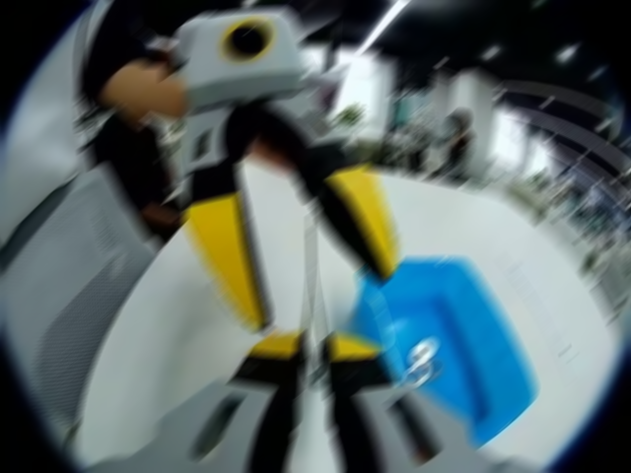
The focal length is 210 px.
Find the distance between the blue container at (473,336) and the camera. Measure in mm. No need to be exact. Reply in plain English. Along the camera's viewing axis, the blue container at (473,336) is 141 millimetres out.
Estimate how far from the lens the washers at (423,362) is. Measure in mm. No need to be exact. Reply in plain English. The distance between the lens and the washers at (423,362) is 137 millimetres.
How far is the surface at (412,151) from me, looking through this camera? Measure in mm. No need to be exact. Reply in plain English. The surface at (412,151) sits 1983 millimetres from the camera.
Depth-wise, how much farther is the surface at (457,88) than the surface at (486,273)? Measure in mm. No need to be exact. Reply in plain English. The distance from the camera to the surface at (457,88) exceeds that to the surface at (486,273) by 2392 millimetres.
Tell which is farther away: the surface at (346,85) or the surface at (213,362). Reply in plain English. When the surface at (346,85) and the surface at (213,362) are compared by camera distance, the farther is the surface at (346,85).
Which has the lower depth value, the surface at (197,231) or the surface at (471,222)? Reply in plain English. In the comparison between the surface at (197,231) and the surface at (471,222), the closer to the camera is the surface at (197,231).
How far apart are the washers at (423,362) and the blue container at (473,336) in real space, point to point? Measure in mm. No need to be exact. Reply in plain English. The segment joining the washers at (423,362) and the blue container at (473,336) has a length of 61 millimetres.
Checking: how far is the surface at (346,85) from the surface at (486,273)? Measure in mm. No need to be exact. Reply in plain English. Measured point to point, the surface at (346,85) and the surface at (486,273) are 4428 millimetres apart.
